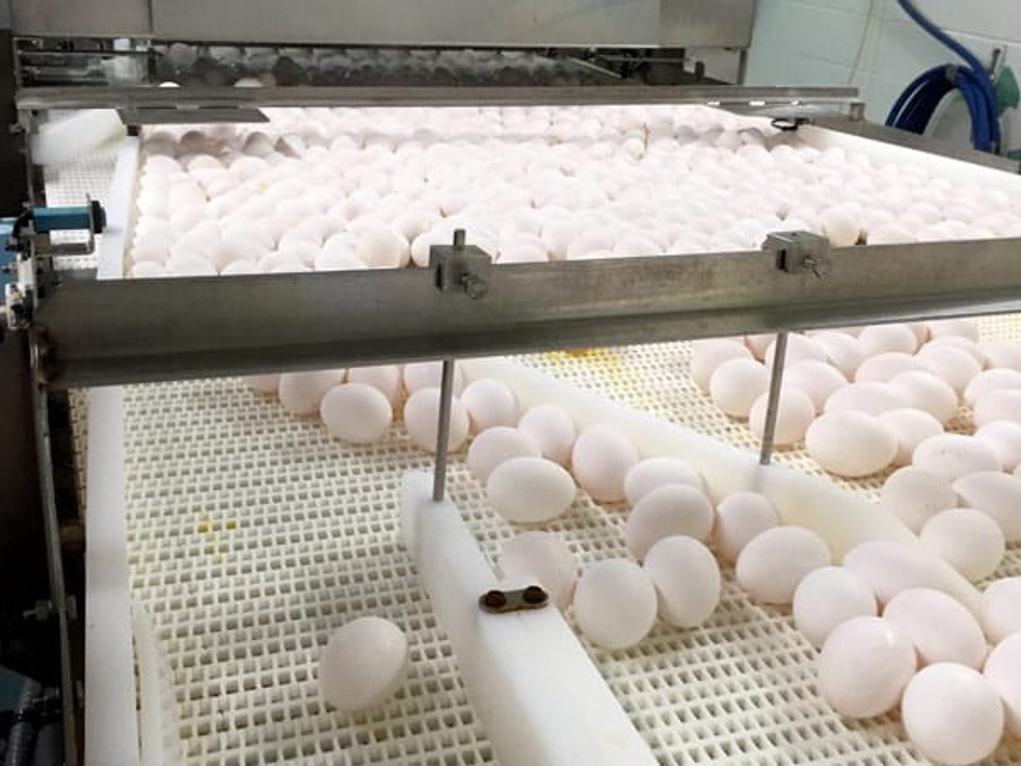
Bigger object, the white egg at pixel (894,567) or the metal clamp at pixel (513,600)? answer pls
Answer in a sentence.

Comparing the real dimensions of the white egg at pixel (894,567) and the metal clamp at pixel (513,600), the bigger is the white egg.

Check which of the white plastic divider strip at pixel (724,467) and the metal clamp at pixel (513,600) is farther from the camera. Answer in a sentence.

In terms of distance to the camera, between the white plastic divider strip at pixel (724,467) and the metal clamp at pixel (513,600) the larger belongs to the white plastic divider strip.

